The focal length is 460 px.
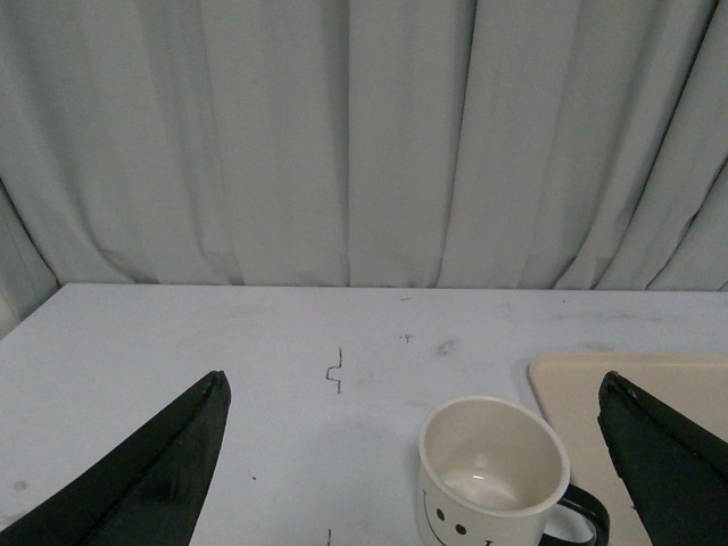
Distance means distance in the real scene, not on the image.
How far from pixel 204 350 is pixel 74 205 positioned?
24.2 cm

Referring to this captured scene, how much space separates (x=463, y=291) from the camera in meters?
0.612

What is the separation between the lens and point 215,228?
56.0 cm

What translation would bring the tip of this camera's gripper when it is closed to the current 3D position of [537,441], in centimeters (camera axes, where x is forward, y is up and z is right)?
(21.1, -9.1, 11.2)

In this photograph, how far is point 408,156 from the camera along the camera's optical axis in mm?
488

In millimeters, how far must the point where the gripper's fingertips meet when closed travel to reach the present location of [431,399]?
363

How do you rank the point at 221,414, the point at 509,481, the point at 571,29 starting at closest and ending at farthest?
the point at 221,414 → the point at 509,481 → the point at 571,29

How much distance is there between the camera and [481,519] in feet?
0.848

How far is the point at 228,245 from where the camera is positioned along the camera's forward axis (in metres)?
0.575

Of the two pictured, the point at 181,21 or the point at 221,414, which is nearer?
the point at 221,414

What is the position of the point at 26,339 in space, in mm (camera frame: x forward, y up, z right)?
(524, -70, -393)

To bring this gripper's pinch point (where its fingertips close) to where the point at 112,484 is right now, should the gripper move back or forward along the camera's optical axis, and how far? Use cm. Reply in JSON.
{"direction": "back", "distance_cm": 3.5}

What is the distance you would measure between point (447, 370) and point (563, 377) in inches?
4.73

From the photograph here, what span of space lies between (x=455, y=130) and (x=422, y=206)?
9.3 cm

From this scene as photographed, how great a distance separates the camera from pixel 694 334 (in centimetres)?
53.9

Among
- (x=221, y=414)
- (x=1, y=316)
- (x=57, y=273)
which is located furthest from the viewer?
(x=57, y=273)

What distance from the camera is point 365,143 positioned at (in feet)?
1.575

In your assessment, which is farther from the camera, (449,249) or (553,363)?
(449,249)

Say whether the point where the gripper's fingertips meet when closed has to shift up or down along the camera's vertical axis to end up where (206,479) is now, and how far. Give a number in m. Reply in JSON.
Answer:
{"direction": "down", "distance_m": 0.018}

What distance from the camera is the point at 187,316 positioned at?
56.2 cm

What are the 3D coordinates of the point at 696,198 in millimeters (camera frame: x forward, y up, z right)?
(518, 94, 384)

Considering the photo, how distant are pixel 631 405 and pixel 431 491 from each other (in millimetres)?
224

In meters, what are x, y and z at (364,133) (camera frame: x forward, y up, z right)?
(0.474, 0.152, 0.001)

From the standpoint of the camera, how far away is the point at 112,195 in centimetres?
53.6

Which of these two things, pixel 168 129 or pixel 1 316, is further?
pixel 1 316

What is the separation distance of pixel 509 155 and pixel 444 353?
0.226 metres

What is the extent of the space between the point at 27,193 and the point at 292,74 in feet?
1.153
